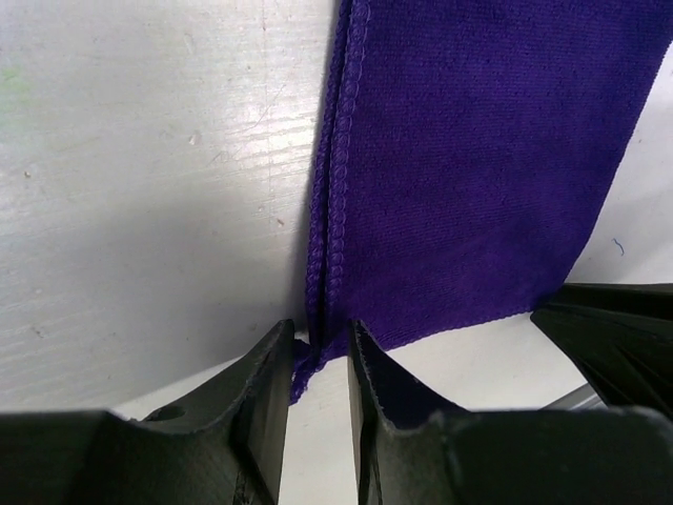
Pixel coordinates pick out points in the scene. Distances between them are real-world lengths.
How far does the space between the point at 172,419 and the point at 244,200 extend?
2.70 inches

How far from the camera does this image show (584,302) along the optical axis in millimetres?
212

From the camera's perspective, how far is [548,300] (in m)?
0.22

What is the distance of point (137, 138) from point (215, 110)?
2.0cm

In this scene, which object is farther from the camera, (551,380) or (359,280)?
(551,380)

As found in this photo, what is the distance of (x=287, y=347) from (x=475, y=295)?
101 mm

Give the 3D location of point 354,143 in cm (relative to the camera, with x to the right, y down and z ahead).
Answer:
(0.4, -3.4, 12.6)

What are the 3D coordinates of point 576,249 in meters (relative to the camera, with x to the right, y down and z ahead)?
(0.121, -0.003, 0.211)

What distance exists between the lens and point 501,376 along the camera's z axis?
0.812 ft

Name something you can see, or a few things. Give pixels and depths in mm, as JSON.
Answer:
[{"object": "towel", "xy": [473, 158], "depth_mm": 152}]

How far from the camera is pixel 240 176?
0.382ft

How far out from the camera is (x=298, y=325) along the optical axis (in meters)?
0.15

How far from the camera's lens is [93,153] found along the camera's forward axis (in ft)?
0.32

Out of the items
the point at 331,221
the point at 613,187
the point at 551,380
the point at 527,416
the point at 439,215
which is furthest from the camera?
the point at 551,380

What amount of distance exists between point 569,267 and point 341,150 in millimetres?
156

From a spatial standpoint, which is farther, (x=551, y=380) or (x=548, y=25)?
(x=551, y=380)

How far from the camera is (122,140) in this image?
0.10 metres

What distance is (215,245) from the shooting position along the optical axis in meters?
0.12
